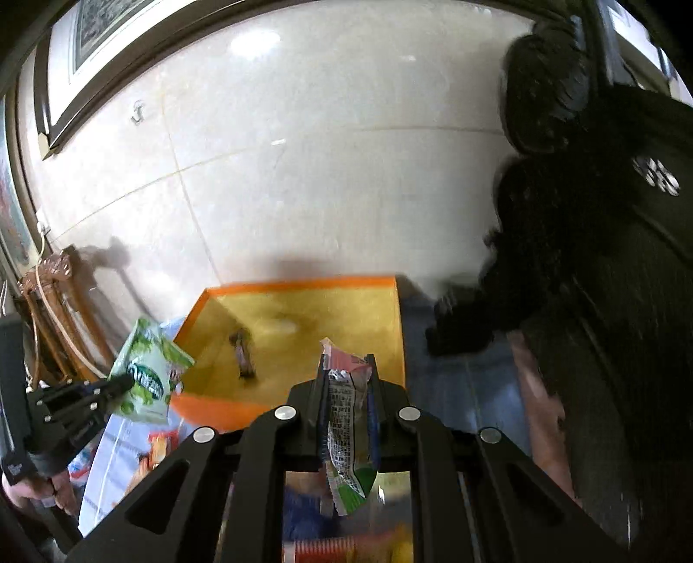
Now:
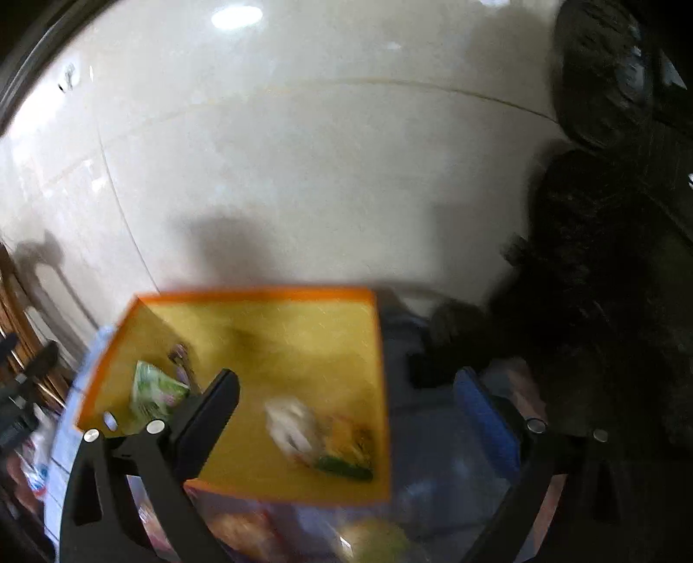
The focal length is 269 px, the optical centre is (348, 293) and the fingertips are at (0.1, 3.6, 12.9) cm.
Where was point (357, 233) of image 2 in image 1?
[381, 237]
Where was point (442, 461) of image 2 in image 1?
[457, 412]
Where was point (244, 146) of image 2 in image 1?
[298, 175]
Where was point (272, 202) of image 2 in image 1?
[319, 216]
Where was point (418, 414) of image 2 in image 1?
[434, 375]
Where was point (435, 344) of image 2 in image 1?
[442, 315]
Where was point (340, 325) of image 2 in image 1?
[372, 305]
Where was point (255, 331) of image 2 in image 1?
[305, 314]
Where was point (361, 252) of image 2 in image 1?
[385, 251]
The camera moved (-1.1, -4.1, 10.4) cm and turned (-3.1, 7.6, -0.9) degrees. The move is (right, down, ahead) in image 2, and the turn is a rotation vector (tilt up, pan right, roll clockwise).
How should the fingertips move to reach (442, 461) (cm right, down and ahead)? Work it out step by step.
Same point in image 1: (457, 412)
Lens distortion: too large to triangulate
Depth by eye ≈ 25.4 cm
Right of the camera ≈ 11.0 cm
Down from the camera ≈ 19.6 cm
Offset = (right, down, depth) - fingertips = (11.0, 19.6, 25.4) - (0.1, 3.6, 12.9) = (10.9, 16.0, 12.5) cm
Would the fingertips close on that exact spot? no
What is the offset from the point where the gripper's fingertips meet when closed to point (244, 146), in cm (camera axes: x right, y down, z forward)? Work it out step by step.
Same point in image 1: (298, 175)
Lens distortion: too large to triangulate
Depth by eye ≈ 21.7 cm
Right of the camera ≈ -10.0 cm
Down from the camera ≈ -14.2 cm
Offset = (right, down, depth) - fingertips = (-10.0, -14.2, 21.7) - (0.1, 3.6, 12.9) = (-10.1, -17.8, 8.8) cm
Would the fingertips close on that exact spot? no
